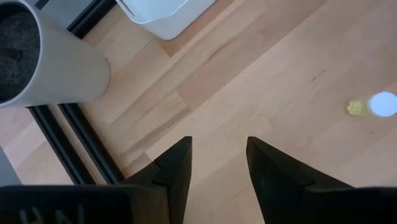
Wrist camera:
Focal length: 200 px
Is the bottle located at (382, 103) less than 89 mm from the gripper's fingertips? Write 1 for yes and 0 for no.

0

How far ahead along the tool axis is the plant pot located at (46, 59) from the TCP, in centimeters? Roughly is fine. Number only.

14

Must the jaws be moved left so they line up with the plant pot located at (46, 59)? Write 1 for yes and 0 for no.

1

